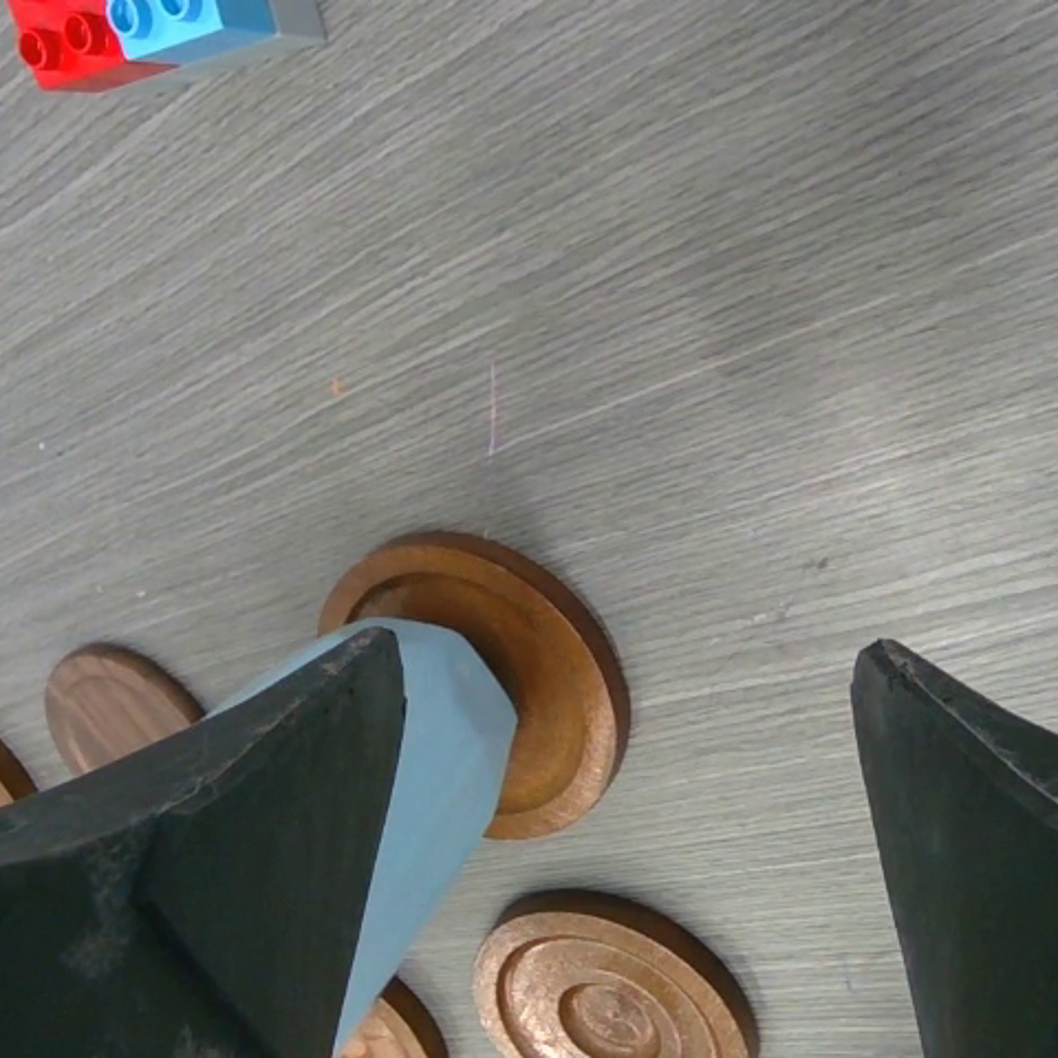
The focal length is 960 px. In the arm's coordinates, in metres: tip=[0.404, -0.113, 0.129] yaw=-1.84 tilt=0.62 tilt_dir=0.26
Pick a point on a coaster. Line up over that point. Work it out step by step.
Coaster: at (439, 578)
Where the gripper would land: (781, 468)
Offset right in the picture ≈ -0.103 m
Offset up in the picture ≈ -0.043 m
Picture right, in the arm's axes = (cos(yaw), sin(yaw)) = (cos(-1.84), sin(-1.84)) = (-0.266, -0.964)
Picture up, in the arm's axes = (-sin(yaw), cos(yaw)) = (0.964, -0.266)
Move = offset right × picture right + offset up × picture up = -0.103 × (-0.266, -0.964) + (-0.043) × (0.964, -0.266) = (-0.014, 0.111) m
Target = tip + move = (0.404, -0.113) + (-0.014, 0.111) = (0.390, -0.002) m
Length of the move = √((-0.014)² + 0.111²) = 0.112 m
Lined up before moving (within 0.02 m)? 0.112 ≥ 0.02, so no
